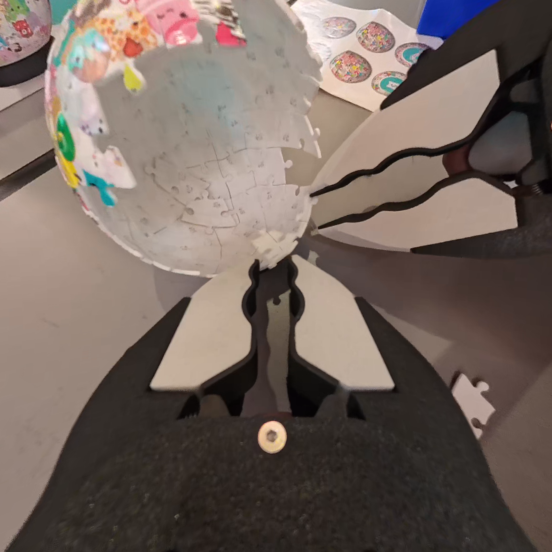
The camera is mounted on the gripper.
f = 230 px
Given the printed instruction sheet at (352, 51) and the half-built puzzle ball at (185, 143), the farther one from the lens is the printed instruction sheet.
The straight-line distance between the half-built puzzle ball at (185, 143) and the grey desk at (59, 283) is 6.6 in.
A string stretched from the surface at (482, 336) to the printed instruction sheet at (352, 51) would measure 12.3 in.
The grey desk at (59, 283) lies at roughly 7.0 in from the camera.
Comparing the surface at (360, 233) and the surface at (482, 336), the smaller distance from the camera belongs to the surface at (360, 233).
